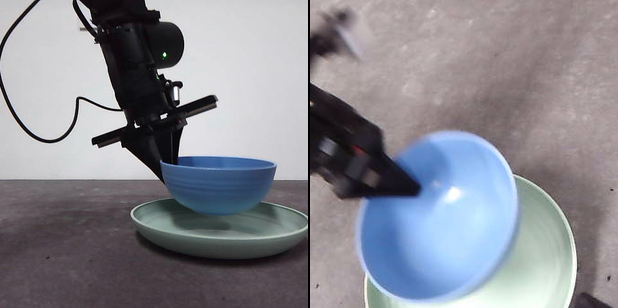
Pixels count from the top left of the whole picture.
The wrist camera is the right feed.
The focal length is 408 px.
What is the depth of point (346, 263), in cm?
45.7
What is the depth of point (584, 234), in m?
0.358
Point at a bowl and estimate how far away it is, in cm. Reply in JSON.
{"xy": [439, 214], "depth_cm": 35.8}
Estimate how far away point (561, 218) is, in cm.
35.9
